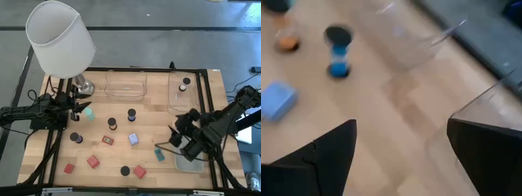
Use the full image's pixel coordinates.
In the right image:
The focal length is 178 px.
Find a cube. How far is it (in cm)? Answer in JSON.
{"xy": [272, 101], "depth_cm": 28.4}
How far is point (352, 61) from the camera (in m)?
0.392
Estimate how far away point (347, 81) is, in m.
0.365
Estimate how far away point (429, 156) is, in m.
0.324
